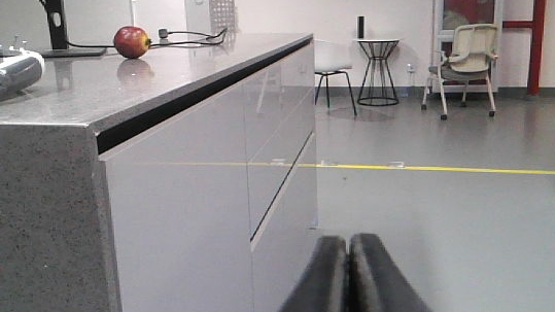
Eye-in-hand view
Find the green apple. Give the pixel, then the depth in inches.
Not visible
Is the red apple small enough across to fit a 6.1 inches opening? (Y/N)
Y
